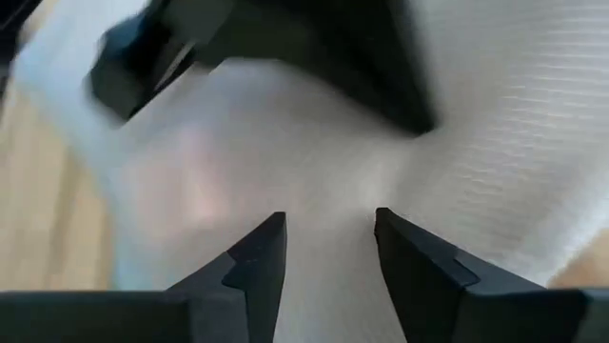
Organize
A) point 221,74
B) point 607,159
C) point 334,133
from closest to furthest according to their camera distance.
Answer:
point 607,159
point 334,133
point 221,74

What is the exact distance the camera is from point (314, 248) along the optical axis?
4.56 inches

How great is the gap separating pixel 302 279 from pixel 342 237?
22mm

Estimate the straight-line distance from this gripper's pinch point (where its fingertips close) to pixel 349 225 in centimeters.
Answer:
0.6

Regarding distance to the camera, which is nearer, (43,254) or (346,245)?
(346,245)

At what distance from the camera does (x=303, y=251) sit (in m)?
0.118

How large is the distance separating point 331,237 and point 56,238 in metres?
0.172

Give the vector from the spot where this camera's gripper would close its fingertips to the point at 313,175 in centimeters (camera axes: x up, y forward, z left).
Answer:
(1.7, 1.3, 0.7)

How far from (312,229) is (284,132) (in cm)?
4.3

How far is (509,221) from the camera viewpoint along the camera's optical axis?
0.295ft

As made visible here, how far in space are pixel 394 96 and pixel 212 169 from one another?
88mm

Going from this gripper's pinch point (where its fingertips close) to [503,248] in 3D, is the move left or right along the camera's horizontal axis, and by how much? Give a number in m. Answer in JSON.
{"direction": "right", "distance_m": 0.047}

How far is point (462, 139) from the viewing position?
0.337 ft

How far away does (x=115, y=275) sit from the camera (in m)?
0.155

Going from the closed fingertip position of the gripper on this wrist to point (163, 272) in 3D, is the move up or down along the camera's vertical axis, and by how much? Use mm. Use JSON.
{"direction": "down", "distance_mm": 28}

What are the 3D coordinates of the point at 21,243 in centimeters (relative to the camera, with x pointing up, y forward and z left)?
(-4.5, 19.4, 18.0)

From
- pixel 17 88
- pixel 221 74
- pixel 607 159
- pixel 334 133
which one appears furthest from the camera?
pixel 17 88

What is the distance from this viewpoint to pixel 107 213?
0.554 feet

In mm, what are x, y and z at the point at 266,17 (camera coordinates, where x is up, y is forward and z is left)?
(48, 94, 12)

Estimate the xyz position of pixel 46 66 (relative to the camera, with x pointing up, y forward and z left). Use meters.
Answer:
(0.083, 0.238, 0.202)

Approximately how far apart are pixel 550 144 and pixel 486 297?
66 millimetres

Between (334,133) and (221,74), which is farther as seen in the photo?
(221,74)

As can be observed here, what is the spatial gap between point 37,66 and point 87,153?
11.9cm

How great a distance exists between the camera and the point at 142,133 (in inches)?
6.82

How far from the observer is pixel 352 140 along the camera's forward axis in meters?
0.119

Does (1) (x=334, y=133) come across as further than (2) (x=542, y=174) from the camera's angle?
Yes

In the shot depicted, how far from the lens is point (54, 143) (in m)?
0.207
